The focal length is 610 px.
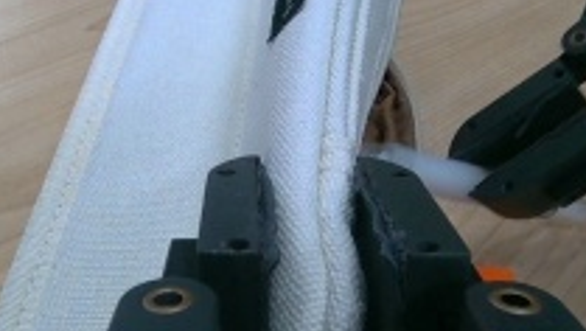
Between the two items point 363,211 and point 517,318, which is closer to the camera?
point 517,318

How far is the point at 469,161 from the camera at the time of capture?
0.613 ft

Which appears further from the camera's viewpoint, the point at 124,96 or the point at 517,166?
the point at 124,96

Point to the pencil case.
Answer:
(236, 136)

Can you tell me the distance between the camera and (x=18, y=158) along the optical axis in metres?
0.201

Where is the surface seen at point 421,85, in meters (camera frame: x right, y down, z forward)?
(0.055, -0.034, 0.268)

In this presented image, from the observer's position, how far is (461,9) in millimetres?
312

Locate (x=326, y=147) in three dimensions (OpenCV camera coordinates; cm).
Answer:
(0.6, -0.3, 12.0)

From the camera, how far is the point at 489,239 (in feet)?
0.725

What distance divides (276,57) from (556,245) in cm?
13.9

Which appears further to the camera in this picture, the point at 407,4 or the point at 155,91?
the point at 407,4

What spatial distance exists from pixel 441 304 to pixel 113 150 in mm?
139

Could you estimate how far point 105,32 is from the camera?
0.742 ft

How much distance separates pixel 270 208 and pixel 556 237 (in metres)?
0.159

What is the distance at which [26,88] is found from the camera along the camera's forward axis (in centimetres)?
22.1

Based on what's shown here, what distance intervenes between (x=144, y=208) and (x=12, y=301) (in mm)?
45

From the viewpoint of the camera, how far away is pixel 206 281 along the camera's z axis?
0.082 m

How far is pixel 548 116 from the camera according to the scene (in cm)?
18.0
